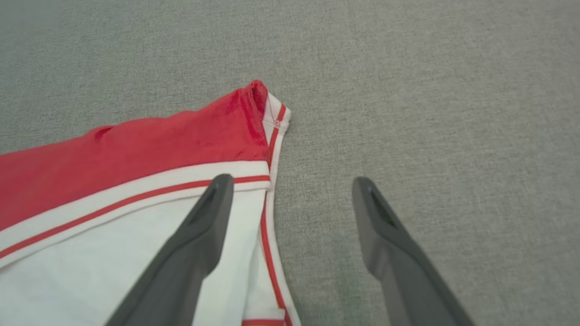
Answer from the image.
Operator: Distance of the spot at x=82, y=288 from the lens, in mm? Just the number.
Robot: 154
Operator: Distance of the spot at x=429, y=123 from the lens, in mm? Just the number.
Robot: 185
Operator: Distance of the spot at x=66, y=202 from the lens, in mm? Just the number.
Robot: 162
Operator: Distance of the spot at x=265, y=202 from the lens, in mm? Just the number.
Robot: 173
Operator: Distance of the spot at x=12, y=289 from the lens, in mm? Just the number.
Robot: 150
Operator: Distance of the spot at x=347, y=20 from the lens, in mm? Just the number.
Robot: 232
